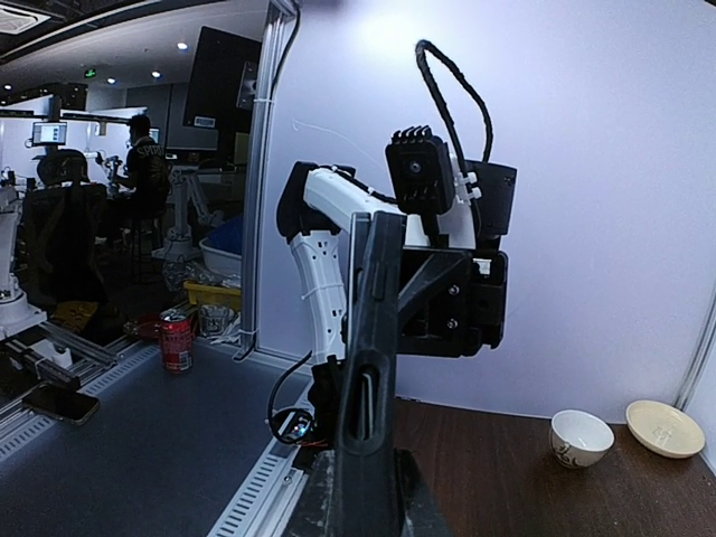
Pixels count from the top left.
Estimate the distance between the camera and point (59,197). A rough figure will do.
~1.33 metres

depth of point (141,91)
A rough figure will do.
~3.89 metres

Depth of point (337,295) from the viewer? A rough figure will do.
~0.54 metres

how far away is point (515,21) from the camera in this shot
A rough figure will do.
~0.56 metres

camera to point (254,184) distance pls
A rough figure will do.
~0.71 metres

Range to point (549,39)? A rough figure will do.
~0.55 metres

What's the straight distance from point (254,184) over to point (337,295)? A rough figure will do.
~0.32 metres

